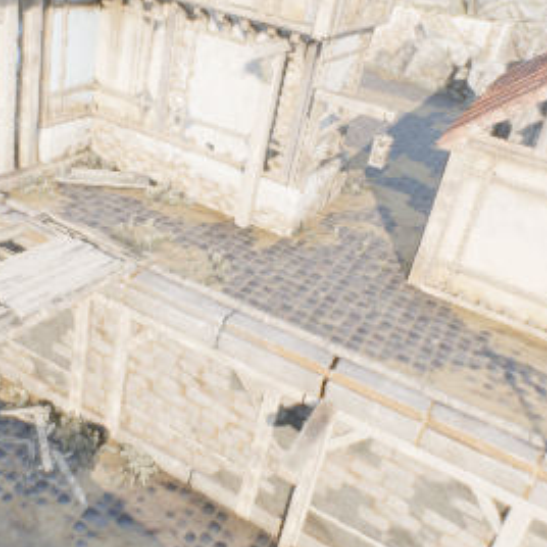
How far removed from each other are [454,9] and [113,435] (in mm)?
25733

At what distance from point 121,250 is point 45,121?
3868mm

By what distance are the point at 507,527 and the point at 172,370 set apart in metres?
5.32

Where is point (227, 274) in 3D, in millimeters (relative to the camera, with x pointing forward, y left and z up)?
(11424, 833, 29)

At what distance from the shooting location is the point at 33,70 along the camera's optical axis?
1191 cm

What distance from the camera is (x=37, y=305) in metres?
9.16

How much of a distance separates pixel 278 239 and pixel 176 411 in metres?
3.86

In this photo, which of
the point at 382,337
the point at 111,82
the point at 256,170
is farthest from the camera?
the point at 111,82

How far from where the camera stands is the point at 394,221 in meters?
14.9

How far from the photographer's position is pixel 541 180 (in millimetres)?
10740

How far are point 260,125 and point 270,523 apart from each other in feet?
22.6

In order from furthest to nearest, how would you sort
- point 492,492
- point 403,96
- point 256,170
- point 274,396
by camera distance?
point 403,96, point 256,170, point 274,396, point 492,492

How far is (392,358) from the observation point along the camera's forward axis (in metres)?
10.3

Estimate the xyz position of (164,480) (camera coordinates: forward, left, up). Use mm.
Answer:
(11589, 1925, -3514)

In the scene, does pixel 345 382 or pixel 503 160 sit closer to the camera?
pixel 345 382

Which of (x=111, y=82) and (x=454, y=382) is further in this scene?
(x=111, y=82)

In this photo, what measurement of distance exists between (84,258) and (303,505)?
16.9 ft

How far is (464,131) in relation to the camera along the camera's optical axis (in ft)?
32.8

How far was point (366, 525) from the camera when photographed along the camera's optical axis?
409 inches

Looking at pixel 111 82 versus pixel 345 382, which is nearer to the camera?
pixel 345 382

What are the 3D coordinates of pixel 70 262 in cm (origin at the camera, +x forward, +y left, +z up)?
(1028, 327, 21)

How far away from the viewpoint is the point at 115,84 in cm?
1359

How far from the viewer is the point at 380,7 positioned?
13.0 metres
